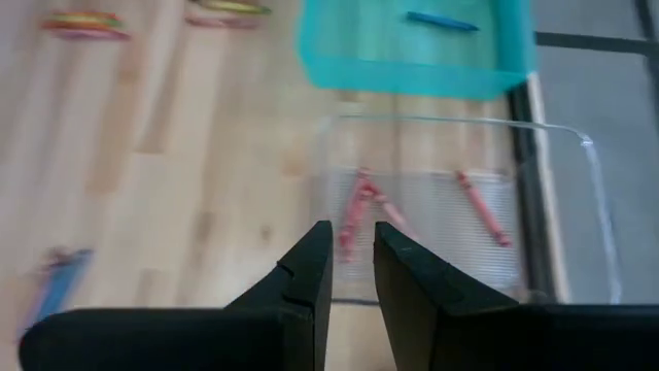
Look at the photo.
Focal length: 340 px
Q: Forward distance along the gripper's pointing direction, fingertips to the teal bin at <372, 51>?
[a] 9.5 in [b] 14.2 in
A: b
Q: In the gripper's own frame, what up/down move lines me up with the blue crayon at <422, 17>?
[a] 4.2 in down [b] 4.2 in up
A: b
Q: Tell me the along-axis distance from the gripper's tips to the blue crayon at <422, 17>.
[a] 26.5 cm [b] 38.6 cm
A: b
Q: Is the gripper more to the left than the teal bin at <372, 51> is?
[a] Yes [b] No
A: a
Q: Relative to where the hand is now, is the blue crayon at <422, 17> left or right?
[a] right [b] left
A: a
